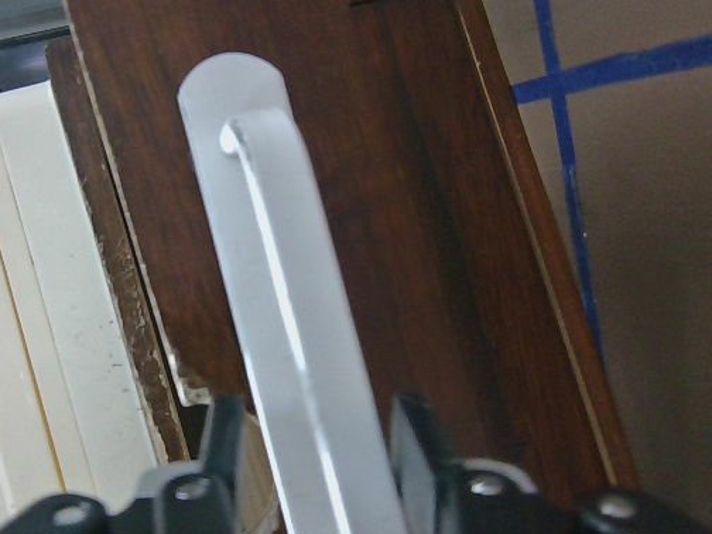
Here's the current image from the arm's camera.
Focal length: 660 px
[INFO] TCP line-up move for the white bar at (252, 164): 1.6 centimetres left, 6.0 centimetres up
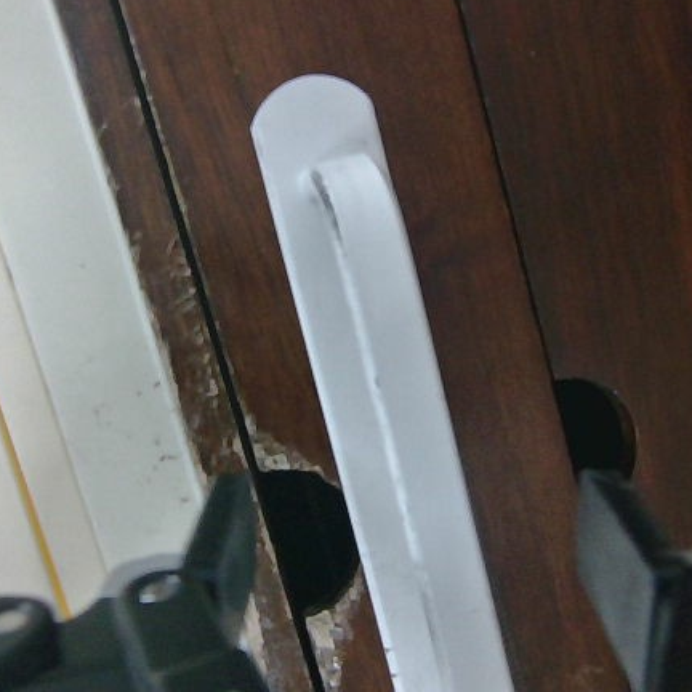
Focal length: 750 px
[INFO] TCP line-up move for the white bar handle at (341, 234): 1.5 centimetres left, 5.4 centimetres up
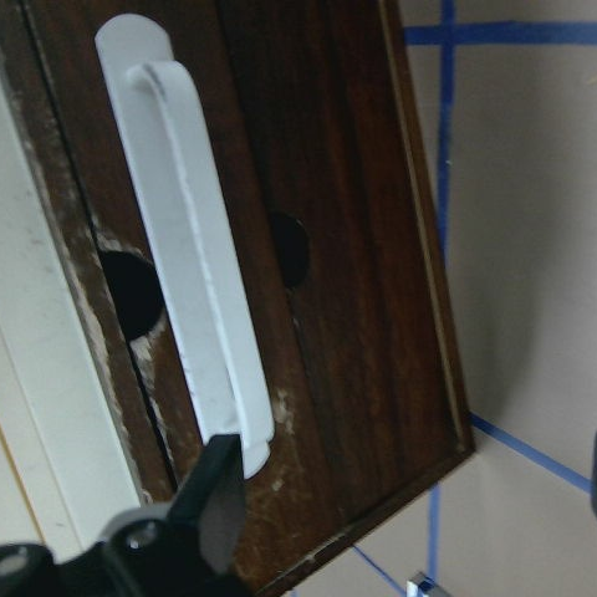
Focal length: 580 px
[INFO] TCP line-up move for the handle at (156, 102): 10.1 centimetres left, 9.9 centimetres up
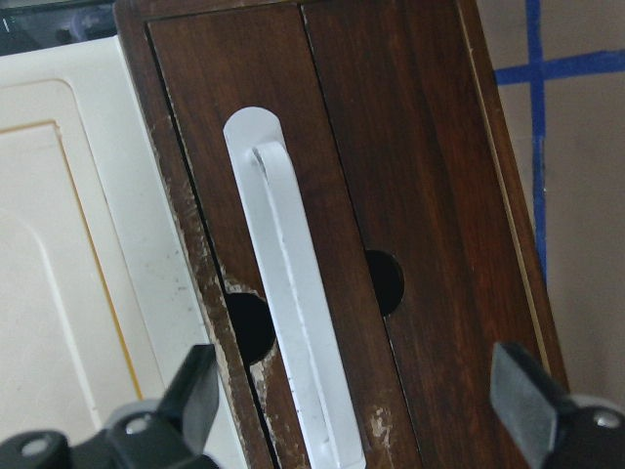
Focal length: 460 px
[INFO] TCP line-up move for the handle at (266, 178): 3.7 centimetres left, 5.2 centimetres up
